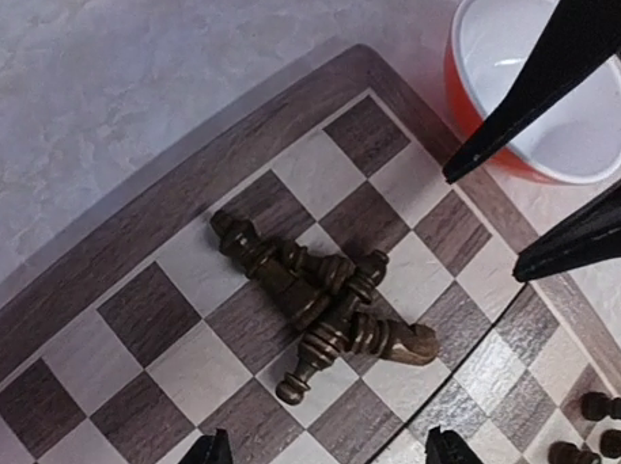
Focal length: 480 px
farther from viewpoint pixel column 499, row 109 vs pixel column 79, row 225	pixel column 79, row 225
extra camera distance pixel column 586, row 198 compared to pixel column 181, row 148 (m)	0.04
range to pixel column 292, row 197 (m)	0.20
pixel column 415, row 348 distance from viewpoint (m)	0.18
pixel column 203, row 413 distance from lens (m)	0.17
